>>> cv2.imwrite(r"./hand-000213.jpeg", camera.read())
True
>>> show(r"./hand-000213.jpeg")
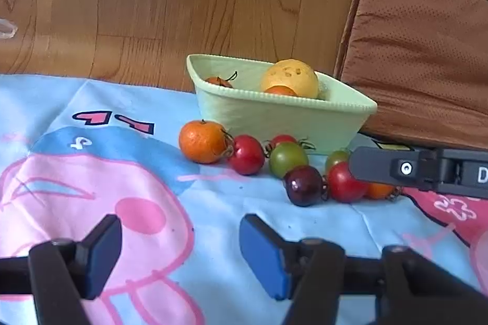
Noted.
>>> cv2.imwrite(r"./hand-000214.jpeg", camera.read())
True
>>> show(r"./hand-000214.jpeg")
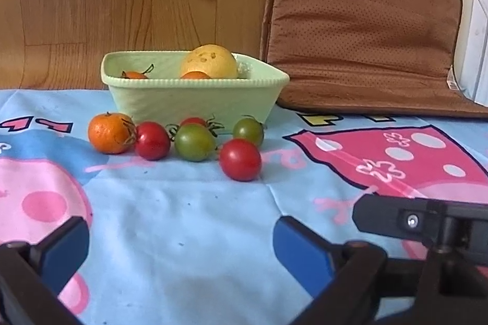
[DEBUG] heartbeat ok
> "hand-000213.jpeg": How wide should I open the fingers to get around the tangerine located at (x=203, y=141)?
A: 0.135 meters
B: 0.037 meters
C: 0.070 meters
B
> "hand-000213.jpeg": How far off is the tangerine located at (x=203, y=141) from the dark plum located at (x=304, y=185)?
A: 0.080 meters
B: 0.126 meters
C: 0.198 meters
A
